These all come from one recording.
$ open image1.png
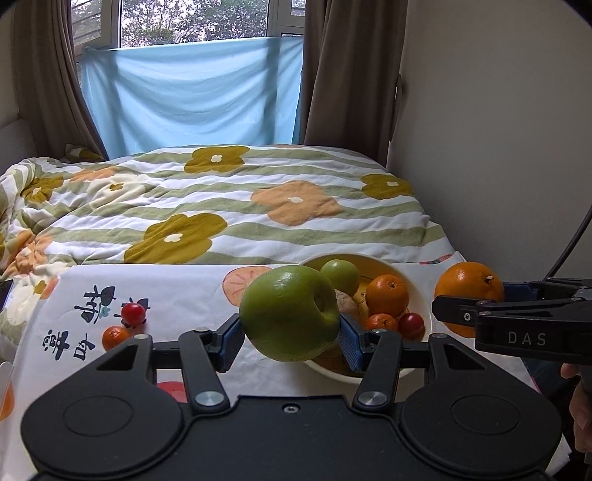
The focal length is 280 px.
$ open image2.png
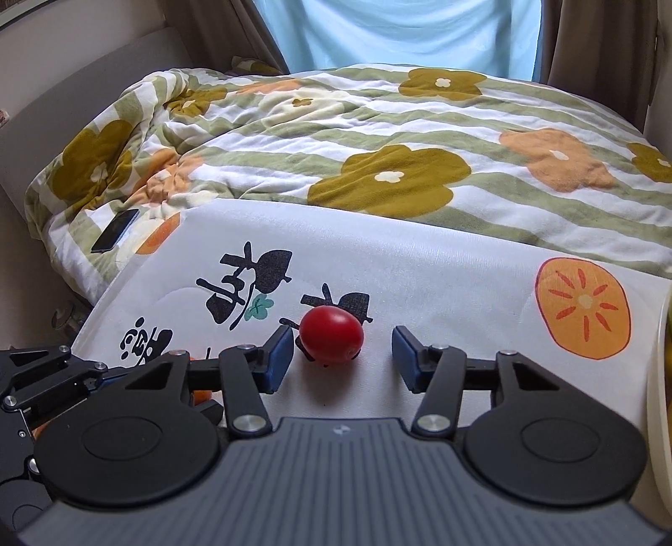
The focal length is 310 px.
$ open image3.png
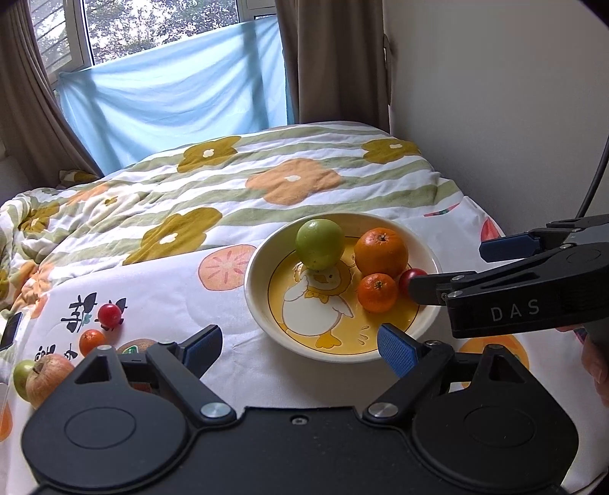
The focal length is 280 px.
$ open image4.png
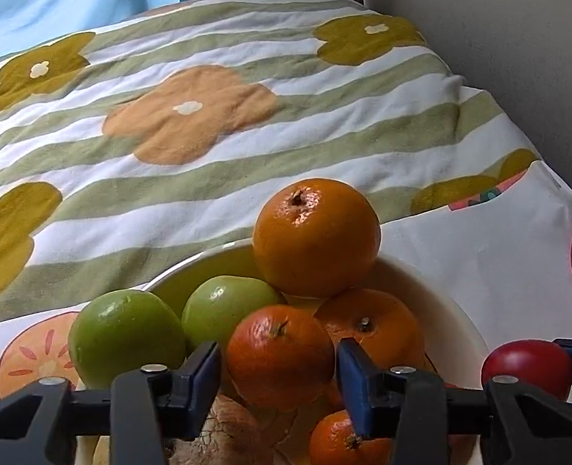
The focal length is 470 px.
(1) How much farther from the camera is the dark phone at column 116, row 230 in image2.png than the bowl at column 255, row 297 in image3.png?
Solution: 328 millimeters
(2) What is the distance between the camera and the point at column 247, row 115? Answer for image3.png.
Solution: ~1377 millimeters
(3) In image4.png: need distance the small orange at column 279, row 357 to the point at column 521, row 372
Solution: ~85 millimeters
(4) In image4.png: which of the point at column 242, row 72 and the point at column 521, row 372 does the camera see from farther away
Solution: the point at column 242, row 72
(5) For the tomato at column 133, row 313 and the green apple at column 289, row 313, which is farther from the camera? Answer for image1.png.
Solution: the tomato
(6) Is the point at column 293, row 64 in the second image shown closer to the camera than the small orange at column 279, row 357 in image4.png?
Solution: no
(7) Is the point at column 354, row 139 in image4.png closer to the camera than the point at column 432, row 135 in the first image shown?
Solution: yes
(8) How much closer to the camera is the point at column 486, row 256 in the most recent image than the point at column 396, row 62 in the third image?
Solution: 740 millimeters
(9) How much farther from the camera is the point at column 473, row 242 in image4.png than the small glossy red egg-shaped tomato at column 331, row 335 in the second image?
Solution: 137 millimeters
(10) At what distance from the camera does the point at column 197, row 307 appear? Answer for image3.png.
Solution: ~299 millimeters
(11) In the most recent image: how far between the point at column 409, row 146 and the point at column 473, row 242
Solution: ~365 millimeters
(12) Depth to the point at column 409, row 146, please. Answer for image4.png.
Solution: ~626 millimeters
